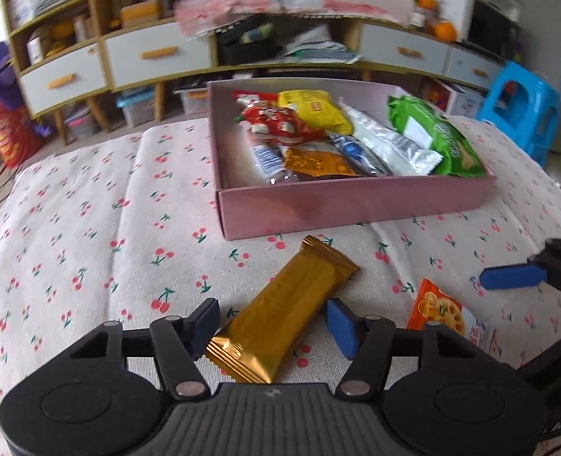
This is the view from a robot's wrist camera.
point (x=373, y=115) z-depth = 345 millimetres
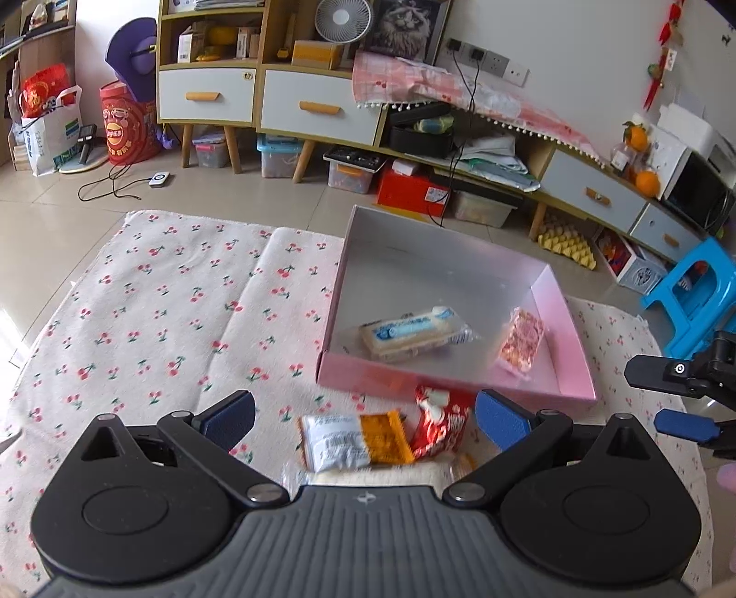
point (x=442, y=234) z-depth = 374 millimetres
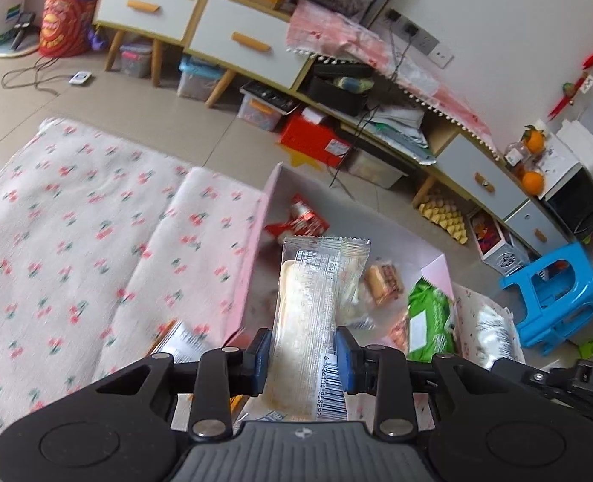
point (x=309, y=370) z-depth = 132 millimetres
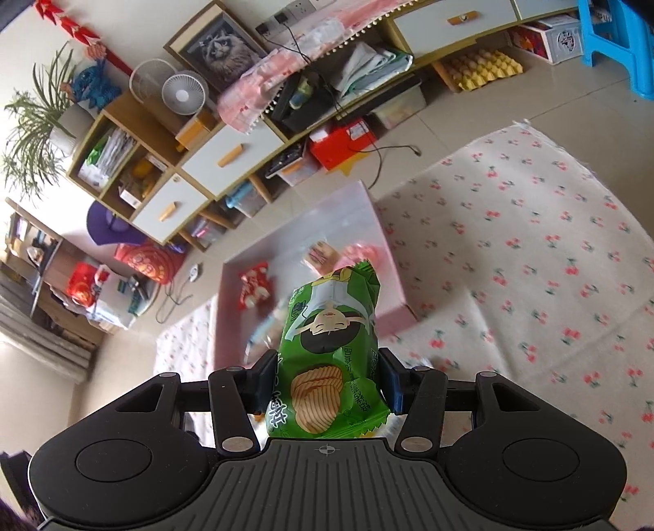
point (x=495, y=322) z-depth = 247 millimetres
